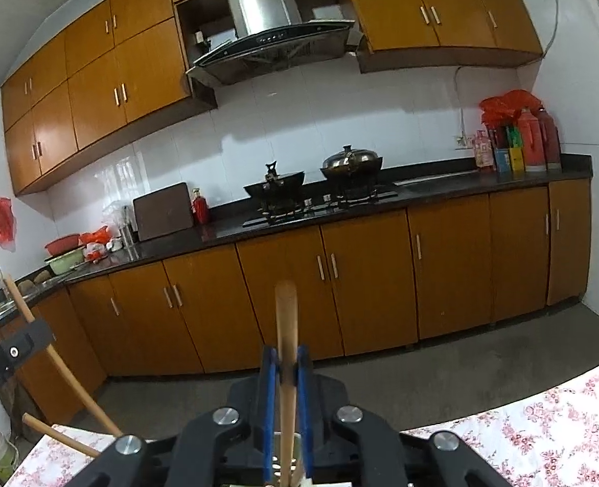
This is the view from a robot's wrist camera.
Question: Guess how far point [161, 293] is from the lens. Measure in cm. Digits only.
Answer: 142.9

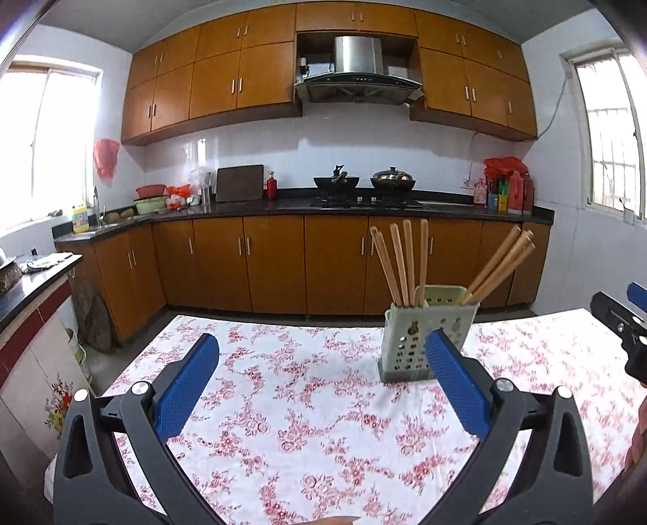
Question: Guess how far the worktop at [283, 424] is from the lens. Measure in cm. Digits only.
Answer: 27.6

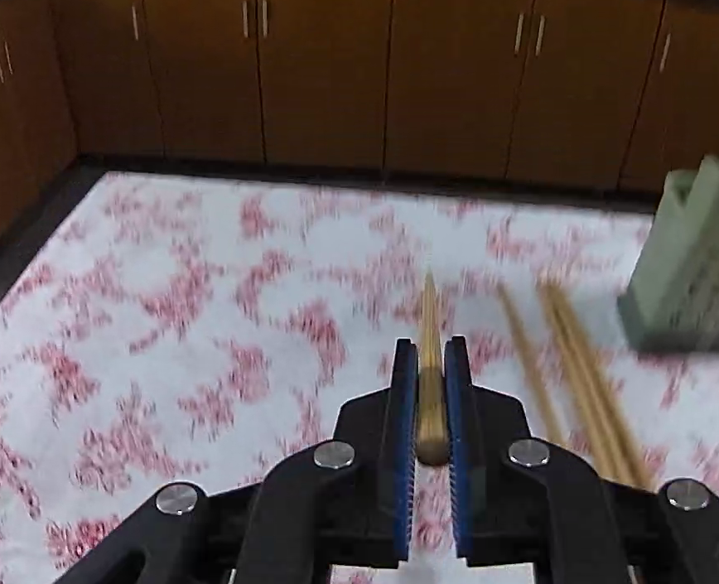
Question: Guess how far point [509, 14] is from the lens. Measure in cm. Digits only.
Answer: 114.8

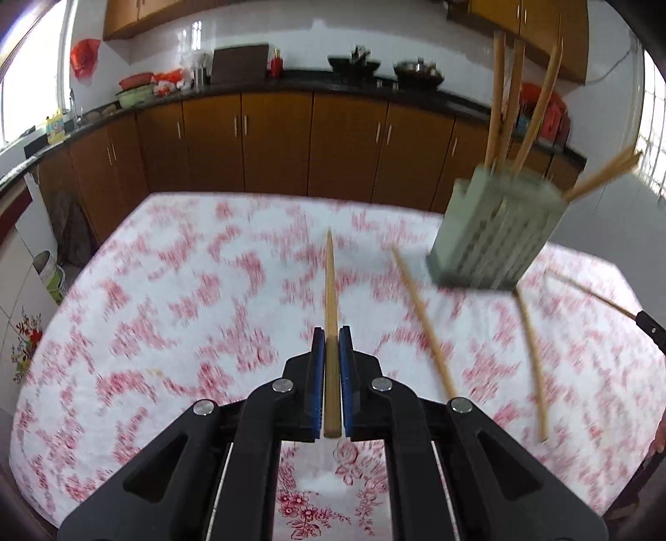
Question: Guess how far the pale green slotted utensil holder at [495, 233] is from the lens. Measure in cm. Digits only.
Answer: 21.7

